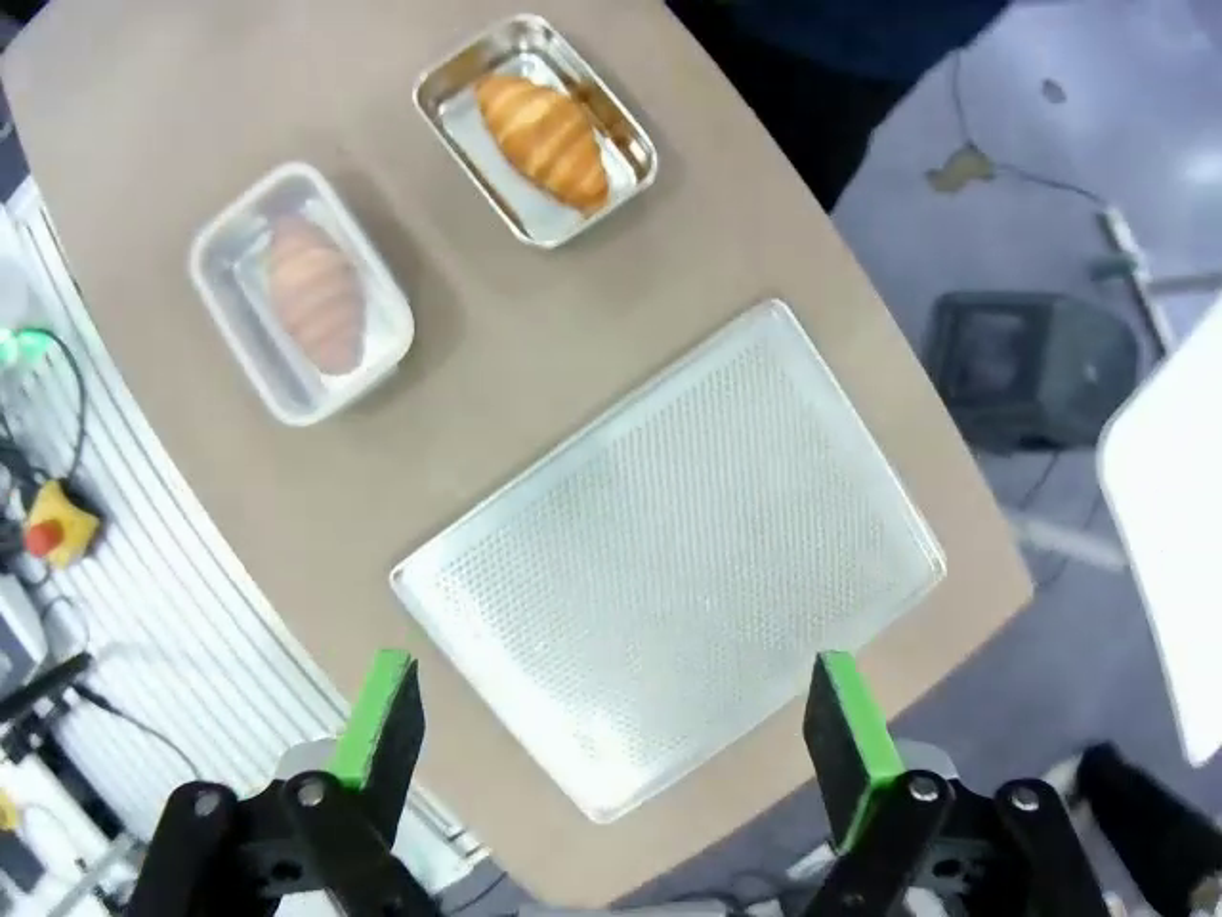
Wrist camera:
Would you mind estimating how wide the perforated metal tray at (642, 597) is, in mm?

Best guess: 406mm.

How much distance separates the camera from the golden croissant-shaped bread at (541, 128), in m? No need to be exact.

It's roughly 0.49m from the lens.

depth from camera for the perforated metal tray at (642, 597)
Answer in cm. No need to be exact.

I'd estimate 58cm.

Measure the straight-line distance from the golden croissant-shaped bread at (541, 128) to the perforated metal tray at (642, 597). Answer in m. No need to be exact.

Straight line: 0.39m.

